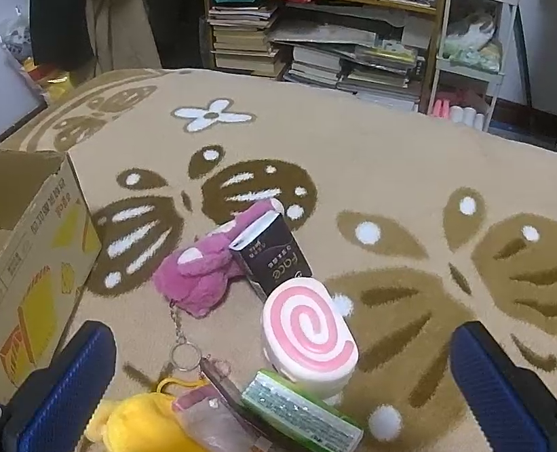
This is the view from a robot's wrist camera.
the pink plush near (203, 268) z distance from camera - 30.1 cm
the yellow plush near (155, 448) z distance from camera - 21.3 cm
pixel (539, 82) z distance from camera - 117.3 cm
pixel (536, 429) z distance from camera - 6.3 cm
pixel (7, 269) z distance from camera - 23.1 cm
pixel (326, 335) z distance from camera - 26.6 cm
